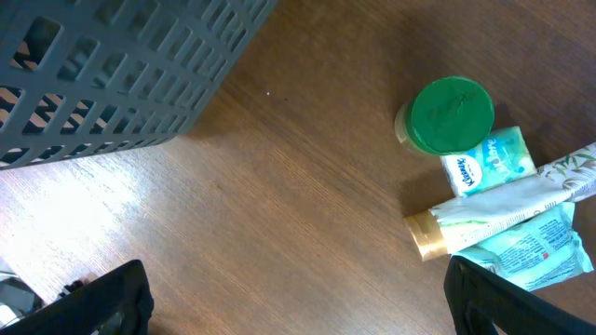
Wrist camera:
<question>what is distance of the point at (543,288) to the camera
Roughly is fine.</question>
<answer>around 32 cm</answer>
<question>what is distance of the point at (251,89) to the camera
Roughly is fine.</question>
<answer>around 36 cm</answer>
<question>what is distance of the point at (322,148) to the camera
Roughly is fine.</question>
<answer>around 35 cm</answer>
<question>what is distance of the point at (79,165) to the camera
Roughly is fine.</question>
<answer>around 40 cm</answer>
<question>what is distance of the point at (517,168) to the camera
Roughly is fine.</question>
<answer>around 29 cm</answer>
